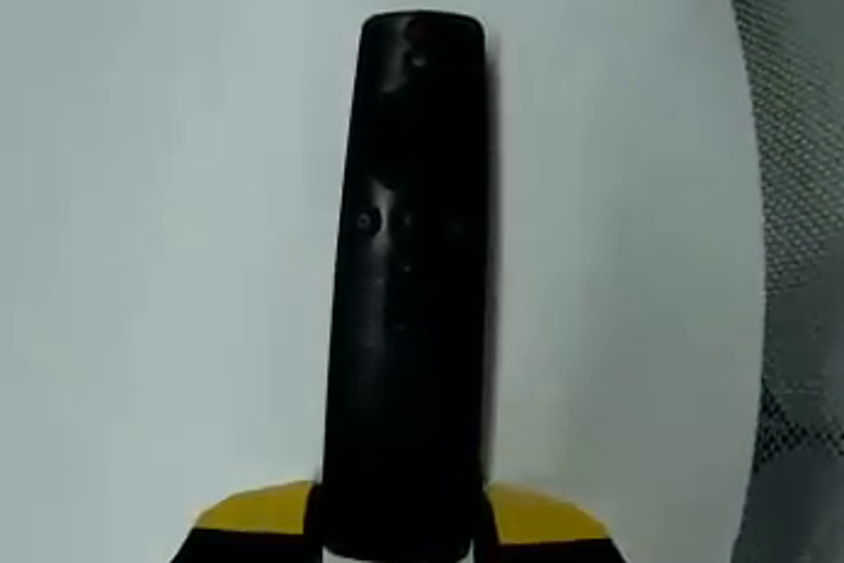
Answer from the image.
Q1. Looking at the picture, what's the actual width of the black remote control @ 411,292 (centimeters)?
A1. Looks like 3.7 cm.

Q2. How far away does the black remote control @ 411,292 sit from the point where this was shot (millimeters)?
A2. About 123 mm from the camera.

